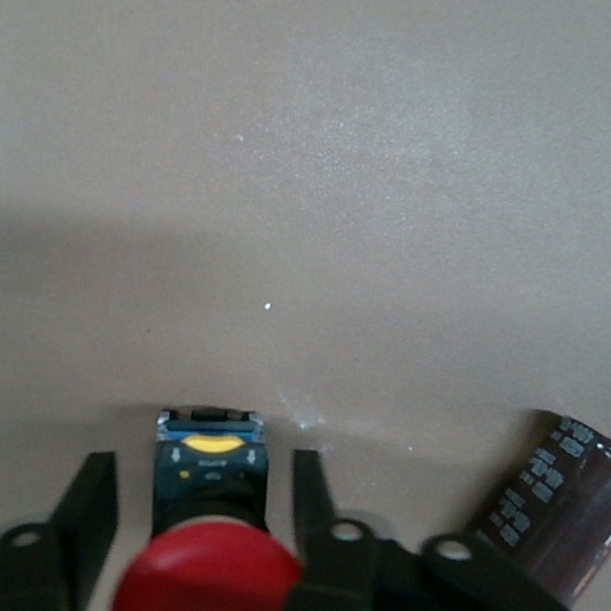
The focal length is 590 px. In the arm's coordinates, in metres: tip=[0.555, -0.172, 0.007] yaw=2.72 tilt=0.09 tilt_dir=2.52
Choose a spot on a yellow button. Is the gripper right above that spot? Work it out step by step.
Yellow button: at (203, 443)
Spot straight below the gripper: (204, 484)
Gap right in the image: about 0.001 m
Gap up in the image: about 0.016 m
Image right, in the arm's axes = (cos(yaw), sin(yaw)) = (cos(2.72), sin(2.72)) = (-0.912, 0.409)
Image up, in the arm's axes = (-sin(yaw), cos(yaw)) = (-0.409, -0.912)
Move = gap right * image right + gap up * image up = 0.001 * (-0.912, 0.409) + 0.016 * (-0.409, -0.912) = (-0.007, -0.014) m
New position = tip + move = (0.555, -0.172) + (-0.007, -0.014) = (0.548, -0.186) m
Length of the move = sqrt((-0.007)^2 + (-0.014)^2) = 0.016 m
Lined up (within 0.02 m)? 0.016 < 0.02, so yes
